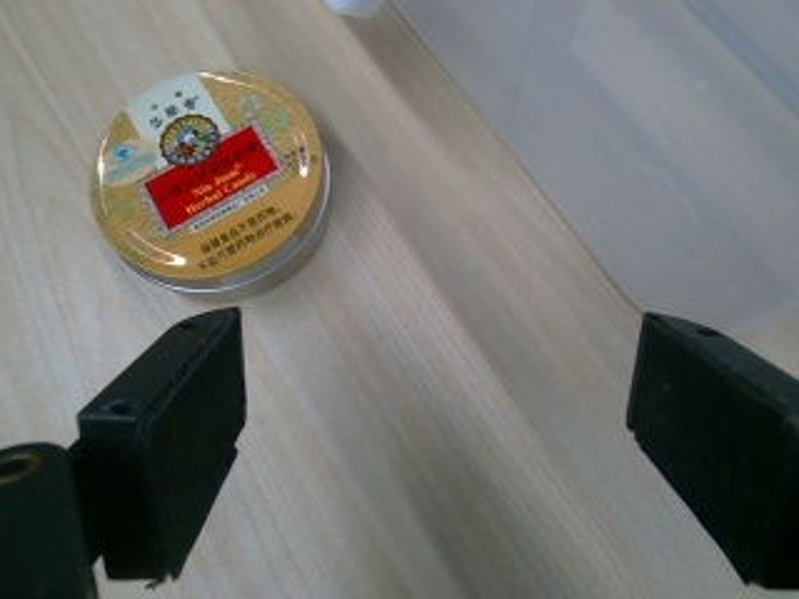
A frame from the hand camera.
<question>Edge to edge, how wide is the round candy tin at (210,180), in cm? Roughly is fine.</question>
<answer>7 cm</answer>
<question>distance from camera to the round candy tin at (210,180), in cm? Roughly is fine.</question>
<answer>16 cm</answer>
